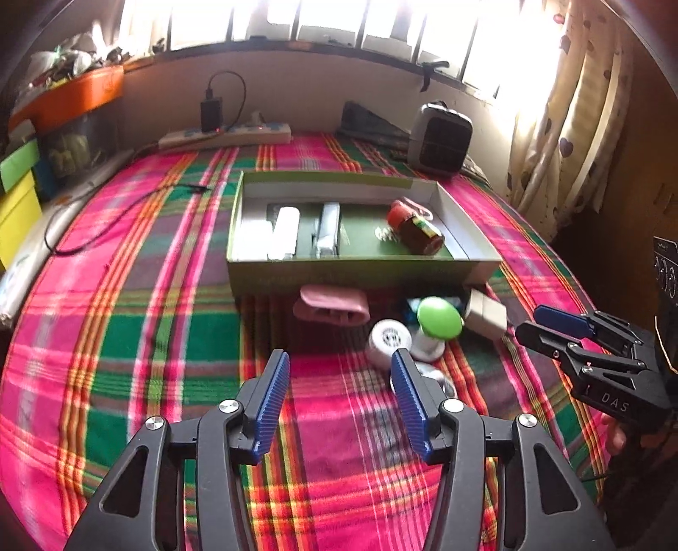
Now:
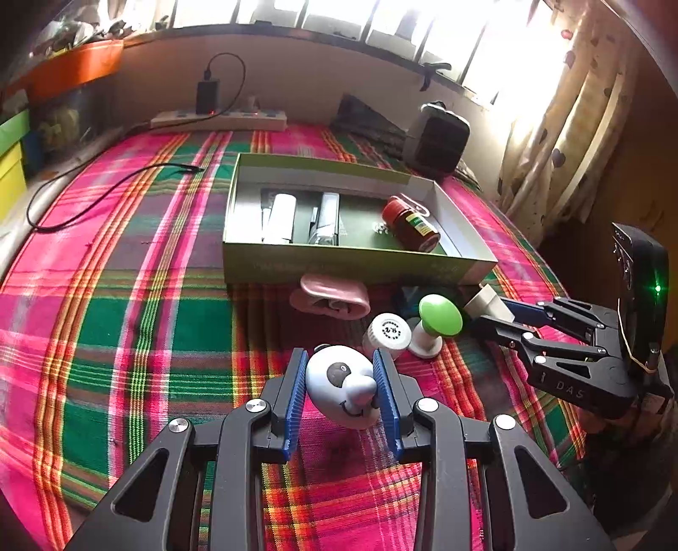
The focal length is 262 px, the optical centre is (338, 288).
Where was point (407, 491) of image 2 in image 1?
[405, 491]
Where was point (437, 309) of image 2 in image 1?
[436, 312]
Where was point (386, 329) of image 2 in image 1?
[386, 337]
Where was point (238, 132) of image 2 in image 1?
[244, 148]
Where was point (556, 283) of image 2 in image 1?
[569, 277]
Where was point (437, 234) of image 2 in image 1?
[441, 237]
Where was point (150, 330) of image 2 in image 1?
[165, 342]
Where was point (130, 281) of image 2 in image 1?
[146, 299]
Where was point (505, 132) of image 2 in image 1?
[510, 125]
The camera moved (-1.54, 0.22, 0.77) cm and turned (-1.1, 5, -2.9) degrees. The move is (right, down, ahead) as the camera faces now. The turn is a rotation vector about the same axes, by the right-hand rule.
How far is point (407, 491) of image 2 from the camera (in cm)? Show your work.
In image 1: (405, 491)
Lens distortion: too large to triangulate
Depth ≈ 10.6 cm
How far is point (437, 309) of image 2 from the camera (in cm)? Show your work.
In image 1: (436, 312)
Lens distortion: small
Corrected for the turn = (436, 312) rotated by (1.1, -5, 2.9) degrees = (409, 311)
Disparity in x = 409 − 437 = -28 px
Pixels from centre = 409 − 338 = 71 px
Depth = (focal length × move right − pixels from centre × move ahead) ÷ disparity = (262 × (-1.54) − 71 × 0.77) ÷ (-28) = (-403.48 − 54.67) ÷ (-28) = -458.15 ÷ (-28) = 16.4 cm
